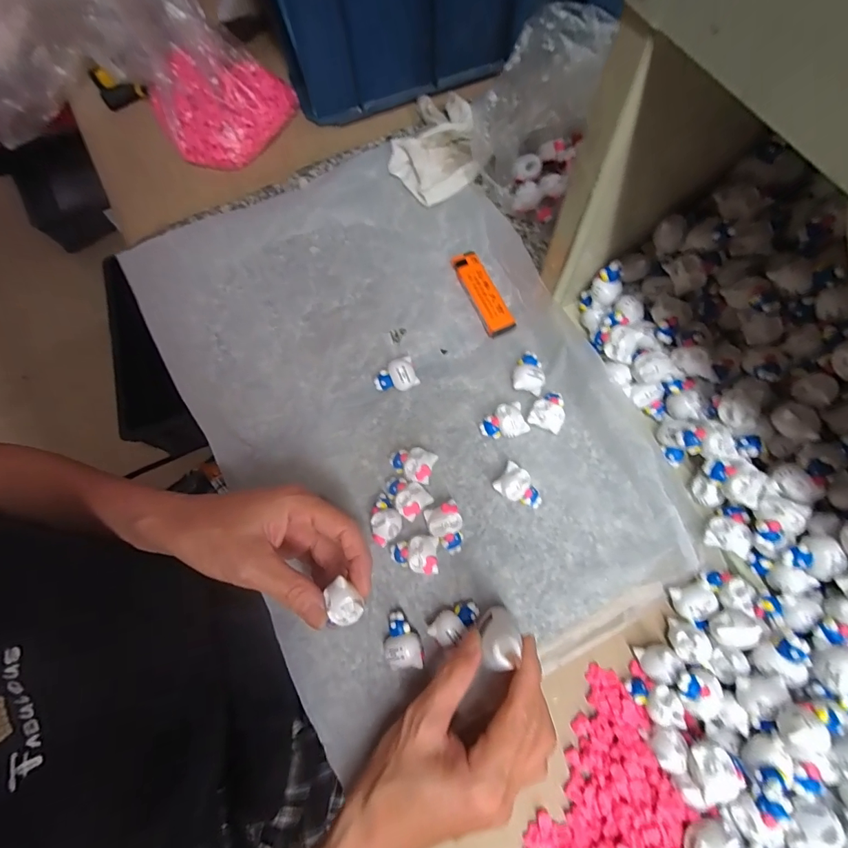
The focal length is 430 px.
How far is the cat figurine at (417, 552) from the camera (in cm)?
31.2
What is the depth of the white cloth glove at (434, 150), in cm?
41.1
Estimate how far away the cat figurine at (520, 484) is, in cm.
32.3
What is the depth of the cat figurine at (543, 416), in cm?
34.0
